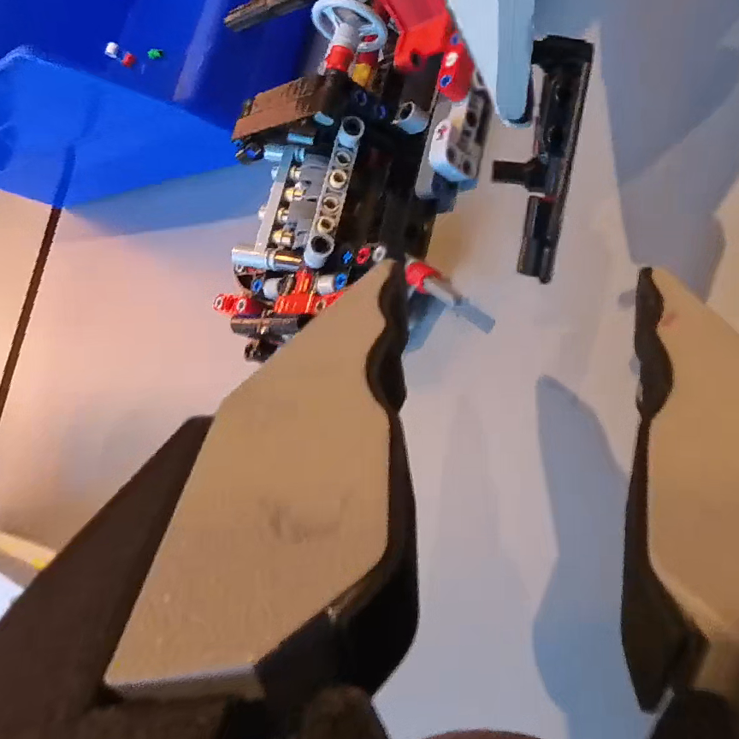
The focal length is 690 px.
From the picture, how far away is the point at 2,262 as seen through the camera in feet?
1.989

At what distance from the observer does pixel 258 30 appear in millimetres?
312

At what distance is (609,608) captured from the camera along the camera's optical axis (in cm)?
15.6

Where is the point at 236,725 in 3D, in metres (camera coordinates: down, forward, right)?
(0.031, 0.066, -0.010)

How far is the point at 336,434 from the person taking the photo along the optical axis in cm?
9.4

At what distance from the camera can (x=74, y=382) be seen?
434mm

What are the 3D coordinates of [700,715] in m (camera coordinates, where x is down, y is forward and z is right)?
(0.030, 0.055, 0.029)

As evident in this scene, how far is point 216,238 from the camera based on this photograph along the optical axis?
35.7 cm

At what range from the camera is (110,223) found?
46.9cm

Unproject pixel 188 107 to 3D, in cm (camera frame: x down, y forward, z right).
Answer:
(-10.6, 29.5, -6.6)

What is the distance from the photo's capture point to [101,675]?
0.071 m

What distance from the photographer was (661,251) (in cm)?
16.8
